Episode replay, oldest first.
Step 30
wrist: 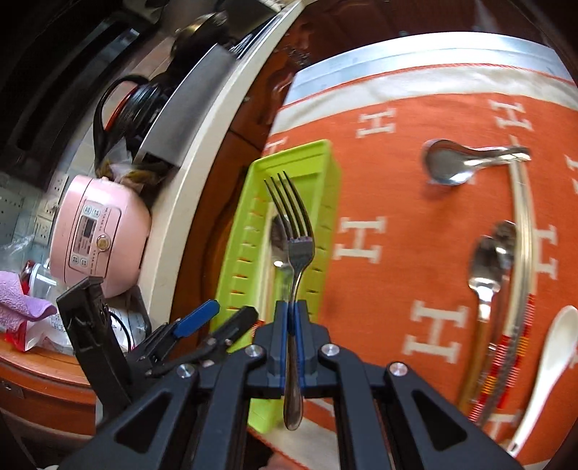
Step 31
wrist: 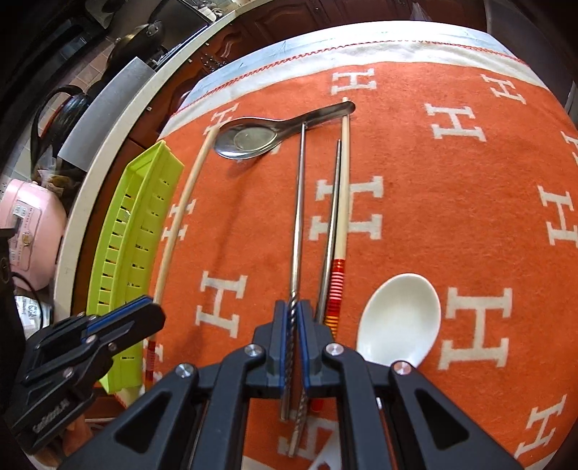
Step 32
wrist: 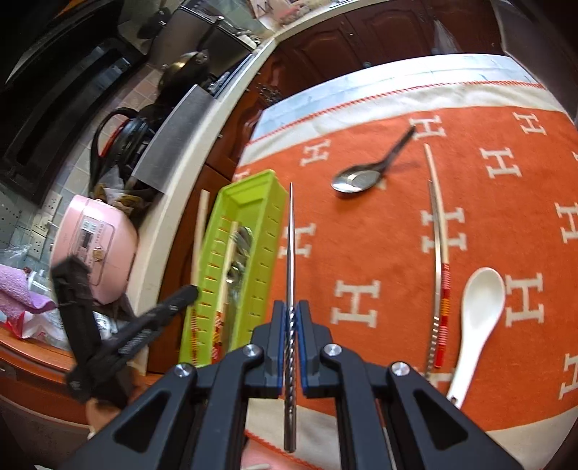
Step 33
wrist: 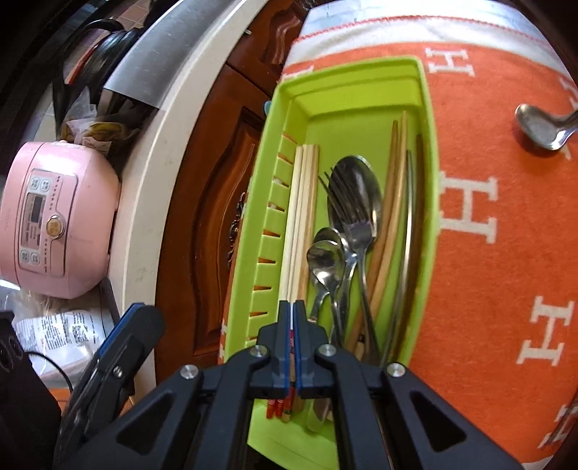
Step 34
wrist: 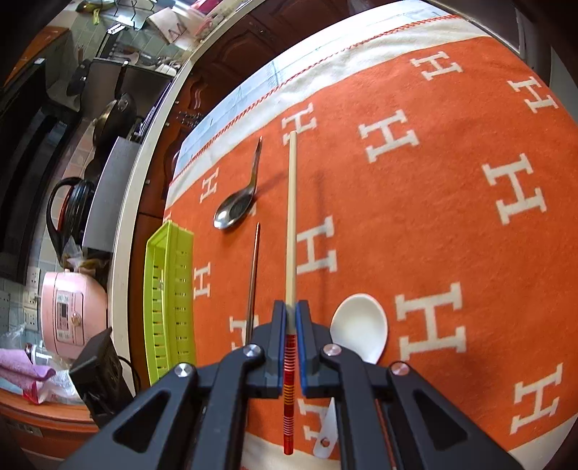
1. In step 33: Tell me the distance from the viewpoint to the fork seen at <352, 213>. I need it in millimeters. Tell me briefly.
That's 135 mm.
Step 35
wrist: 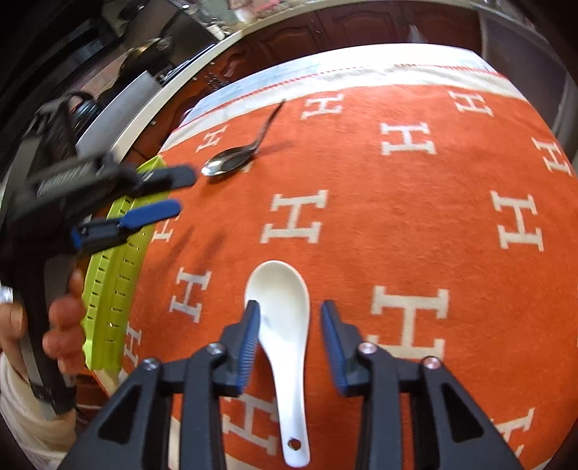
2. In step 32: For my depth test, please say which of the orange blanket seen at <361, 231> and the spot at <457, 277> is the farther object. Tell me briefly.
The orange blanket seen at <361, 231> is deeper.
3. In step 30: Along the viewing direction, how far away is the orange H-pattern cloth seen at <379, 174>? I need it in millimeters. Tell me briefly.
That's 205 mm.
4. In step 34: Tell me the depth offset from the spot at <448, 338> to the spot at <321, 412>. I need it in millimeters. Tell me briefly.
It's 40 mm farther away.
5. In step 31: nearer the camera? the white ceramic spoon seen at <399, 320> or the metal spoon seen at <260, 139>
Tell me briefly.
I'd say the white ceramic spoon.
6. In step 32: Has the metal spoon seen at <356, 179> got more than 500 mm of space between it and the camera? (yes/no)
No
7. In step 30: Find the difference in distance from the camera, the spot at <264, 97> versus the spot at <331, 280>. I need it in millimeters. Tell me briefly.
The spot at <264, 97> is farther by 221 mm.
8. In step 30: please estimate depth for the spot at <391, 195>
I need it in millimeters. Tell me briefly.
It's 191 mm away.
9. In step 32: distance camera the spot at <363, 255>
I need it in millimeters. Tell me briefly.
That's 219 mm.
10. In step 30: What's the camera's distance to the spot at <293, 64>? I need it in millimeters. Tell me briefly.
Looks like 492 mm.
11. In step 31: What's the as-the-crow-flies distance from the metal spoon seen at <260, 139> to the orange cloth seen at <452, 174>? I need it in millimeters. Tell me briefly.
That's roughly 158 mm.
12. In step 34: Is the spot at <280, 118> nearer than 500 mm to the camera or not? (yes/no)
Yes
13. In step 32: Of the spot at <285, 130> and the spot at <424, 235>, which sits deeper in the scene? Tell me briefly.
Farther: the spot at <285, 130>
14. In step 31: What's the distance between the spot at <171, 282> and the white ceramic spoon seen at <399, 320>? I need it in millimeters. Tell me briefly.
They're about 193 mm apart.
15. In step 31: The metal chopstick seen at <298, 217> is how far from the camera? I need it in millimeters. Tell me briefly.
It's roughly 145 mm from the lens.
